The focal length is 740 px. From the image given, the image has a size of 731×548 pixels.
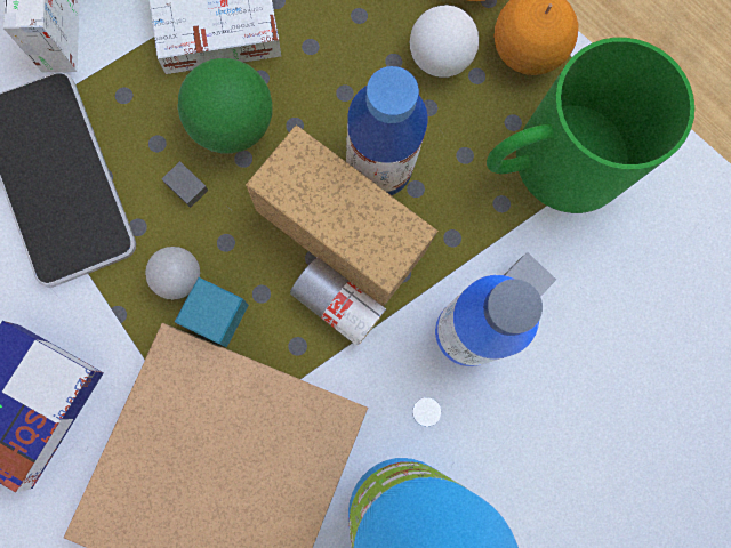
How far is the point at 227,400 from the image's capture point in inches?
19.79

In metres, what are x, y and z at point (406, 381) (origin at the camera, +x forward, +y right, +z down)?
(0.531, 0.029, 0.078)

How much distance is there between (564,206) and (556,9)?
5.52 inches

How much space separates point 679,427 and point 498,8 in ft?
1.144

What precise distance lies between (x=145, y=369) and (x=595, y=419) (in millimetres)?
320

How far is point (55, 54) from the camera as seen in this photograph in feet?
1.753

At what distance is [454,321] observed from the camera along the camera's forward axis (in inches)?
17.85

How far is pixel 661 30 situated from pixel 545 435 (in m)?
1.243

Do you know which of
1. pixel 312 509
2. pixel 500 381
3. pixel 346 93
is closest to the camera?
pixel 312 509

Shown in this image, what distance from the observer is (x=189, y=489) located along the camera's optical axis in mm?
491

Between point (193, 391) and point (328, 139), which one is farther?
point (328, 139)

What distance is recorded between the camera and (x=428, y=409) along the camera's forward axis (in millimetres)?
526

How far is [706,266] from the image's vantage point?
0.555m

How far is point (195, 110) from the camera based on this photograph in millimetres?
498

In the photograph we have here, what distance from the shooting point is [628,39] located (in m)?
0.470

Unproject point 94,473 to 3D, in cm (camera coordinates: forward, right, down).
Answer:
(49.1, -18.1, 13.3)

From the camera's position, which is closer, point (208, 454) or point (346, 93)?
point (208, 454)

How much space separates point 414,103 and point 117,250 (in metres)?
0.246

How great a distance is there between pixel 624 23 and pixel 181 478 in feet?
4.470

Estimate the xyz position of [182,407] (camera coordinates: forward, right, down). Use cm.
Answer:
(50.1, -12.5, 9.1)

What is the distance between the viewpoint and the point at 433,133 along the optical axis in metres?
0.565

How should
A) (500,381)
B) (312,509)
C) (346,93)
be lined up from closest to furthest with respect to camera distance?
(312,509) < (500,381) < (346,93)
